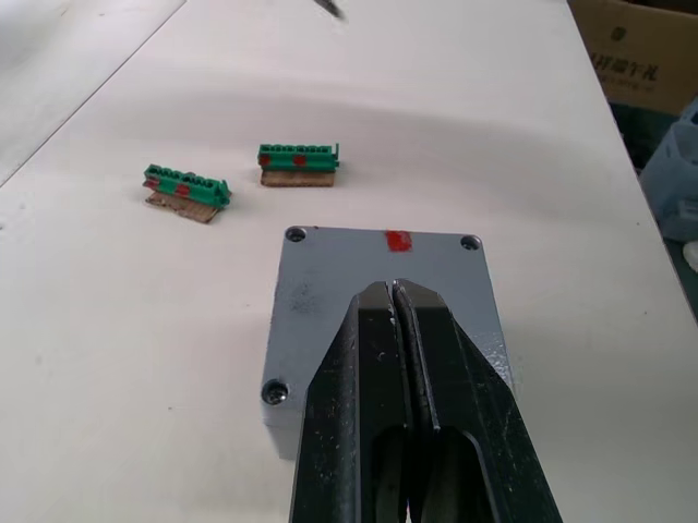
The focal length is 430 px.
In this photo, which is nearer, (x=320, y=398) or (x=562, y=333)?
(x=320, y=398)

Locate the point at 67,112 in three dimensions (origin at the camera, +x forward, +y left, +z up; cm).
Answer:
(29.7, 19.6, 10.2)

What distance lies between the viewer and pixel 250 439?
0.170m

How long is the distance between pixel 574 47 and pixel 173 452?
46.0cm

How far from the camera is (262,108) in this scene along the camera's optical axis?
312 mm

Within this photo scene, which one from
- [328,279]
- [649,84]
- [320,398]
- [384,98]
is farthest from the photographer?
[649,84]

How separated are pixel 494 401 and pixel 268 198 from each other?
0.213 meters

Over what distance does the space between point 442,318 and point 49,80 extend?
0.373 m

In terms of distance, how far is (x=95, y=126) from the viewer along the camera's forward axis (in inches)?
11.38

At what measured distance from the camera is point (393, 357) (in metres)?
0.066

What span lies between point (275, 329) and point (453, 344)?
8.1cm

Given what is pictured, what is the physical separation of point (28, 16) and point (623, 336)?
512 mm

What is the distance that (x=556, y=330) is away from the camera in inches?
8.29

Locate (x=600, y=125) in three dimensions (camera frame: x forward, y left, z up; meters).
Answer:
(0.327, -0.193, 0.102)

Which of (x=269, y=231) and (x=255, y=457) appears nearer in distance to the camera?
(x=255, y=457)

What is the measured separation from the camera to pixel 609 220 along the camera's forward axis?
26.3 centimetres

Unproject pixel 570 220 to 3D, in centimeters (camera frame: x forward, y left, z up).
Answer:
(26.1, -13.5, 2.4)

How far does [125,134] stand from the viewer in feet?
0.938

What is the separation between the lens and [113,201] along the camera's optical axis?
24.8 cm

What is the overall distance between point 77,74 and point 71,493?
0.303m

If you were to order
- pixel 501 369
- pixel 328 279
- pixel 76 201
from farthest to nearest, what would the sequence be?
pixel 76 201
pixel 328 279
pixel 501 369

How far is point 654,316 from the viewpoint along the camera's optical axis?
221 millimetres

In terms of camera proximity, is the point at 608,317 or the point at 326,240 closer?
the point at 326,240
